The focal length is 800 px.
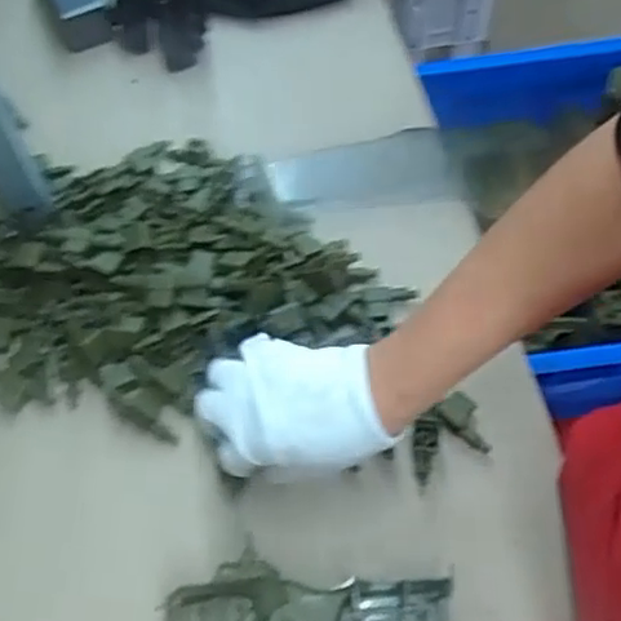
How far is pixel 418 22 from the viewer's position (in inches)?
52.73

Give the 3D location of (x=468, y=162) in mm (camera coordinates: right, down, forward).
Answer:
(177, -170, 905)

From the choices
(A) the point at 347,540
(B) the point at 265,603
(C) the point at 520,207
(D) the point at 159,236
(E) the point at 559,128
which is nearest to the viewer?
(C) the point at 520,207

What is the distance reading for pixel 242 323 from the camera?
1.965ft

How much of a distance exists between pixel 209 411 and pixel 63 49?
0.479 m

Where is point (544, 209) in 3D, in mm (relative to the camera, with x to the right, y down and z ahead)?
(127, -56, 442)

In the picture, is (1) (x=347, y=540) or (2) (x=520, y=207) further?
(1) (x=347, y=540)

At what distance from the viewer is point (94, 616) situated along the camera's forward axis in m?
0.591

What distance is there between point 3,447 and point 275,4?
1.695 ft

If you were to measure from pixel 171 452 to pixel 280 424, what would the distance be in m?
0.141

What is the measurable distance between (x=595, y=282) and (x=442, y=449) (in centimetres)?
20.6

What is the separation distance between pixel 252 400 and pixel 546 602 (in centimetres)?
25.1

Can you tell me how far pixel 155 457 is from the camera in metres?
0.609

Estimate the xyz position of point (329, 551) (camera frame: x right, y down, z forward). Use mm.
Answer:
(13, 169, 585)

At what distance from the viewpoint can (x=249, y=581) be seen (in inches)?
20.61

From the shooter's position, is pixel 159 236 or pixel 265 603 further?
pixel 159 236

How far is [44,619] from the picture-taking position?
0.585 meters

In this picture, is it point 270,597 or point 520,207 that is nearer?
point 520,207

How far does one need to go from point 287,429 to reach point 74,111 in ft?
1.555

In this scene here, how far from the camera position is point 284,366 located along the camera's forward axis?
519 millimetres

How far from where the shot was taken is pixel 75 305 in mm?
634

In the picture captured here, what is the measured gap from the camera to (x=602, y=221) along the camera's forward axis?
1.383 ft

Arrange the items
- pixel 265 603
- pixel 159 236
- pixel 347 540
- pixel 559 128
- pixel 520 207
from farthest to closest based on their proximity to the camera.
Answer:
pixel 559 128 > pixel 159 236 > pixel 347 540 > pixel 265 603 > pixel 520 207
